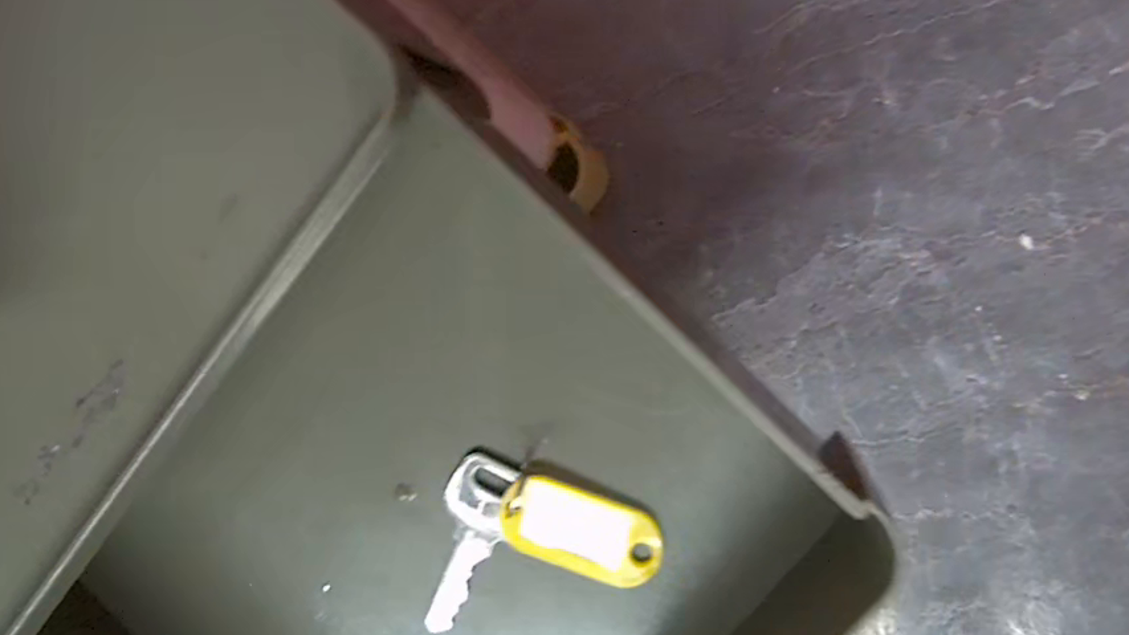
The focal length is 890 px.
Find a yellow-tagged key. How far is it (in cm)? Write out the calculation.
Position in the image: (577, 529)
Edge pixels: (501, 500), (661, 561)
Apparent span = √((661 − 501)² + (561 − 500)²) = 171 px
True span ≈ 5.0 cm
Distance from the camera = focal length × true span ÷ apparent span = 890 × 5.0 ÷ 171 = 26.0 cm
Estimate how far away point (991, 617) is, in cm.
38.8
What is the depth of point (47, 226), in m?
0.214
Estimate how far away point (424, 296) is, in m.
0.262
